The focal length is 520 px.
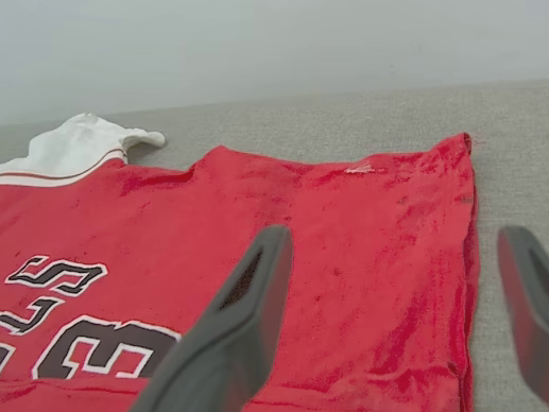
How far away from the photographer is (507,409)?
195mm

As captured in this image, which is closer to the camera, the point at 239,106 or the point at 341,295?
the point at 341,295

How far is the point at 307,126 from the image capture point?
42.9 centimetres

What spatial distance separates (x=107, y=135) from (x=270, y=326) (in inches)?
15.61

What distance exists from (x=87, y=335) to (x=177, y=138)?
217 mm

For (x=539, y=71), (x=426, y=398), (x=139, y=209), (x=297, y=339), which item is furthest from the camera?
(x=539, y=71)

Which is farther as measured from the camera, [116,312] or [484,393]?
[116,312]

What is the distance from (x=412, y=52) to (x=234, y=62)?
22.9cm

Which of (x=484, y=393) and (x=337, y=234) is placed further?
(x=337, y=234)

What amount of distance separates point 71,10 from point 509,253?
744 mm

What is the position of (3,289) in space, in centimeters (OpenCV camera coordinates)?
(-15.9, 5.0, 34.9)

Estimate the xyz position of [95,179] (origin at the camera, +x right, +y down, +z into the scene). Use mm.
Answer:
(-127, -19, 415)

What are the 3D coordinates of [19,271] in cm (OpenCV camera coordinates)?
(-15.5, 4.1, 36.1)

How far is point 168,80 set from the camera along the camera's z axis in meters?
0.741

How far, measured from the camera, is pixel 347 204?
0.318 meters

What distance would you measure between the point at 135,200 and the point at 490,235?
24.3cm

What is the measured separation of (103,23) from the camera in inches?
28.40

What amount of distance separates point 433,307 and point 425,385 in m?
0.042

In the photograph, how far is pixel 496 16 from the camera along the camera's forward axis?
545 millimetres

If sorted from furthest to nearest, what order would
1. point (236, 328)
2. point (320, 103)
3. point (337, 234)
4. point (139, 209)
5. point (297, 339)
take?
point (320, 103), point (139, 209), point (337, 234), point (297, 339), point (236, 328)

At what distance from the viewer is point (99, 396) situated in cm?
26.1

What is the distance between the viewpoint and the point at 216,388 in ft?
0.245

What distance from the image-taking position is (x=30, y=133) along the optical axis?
59.0cm
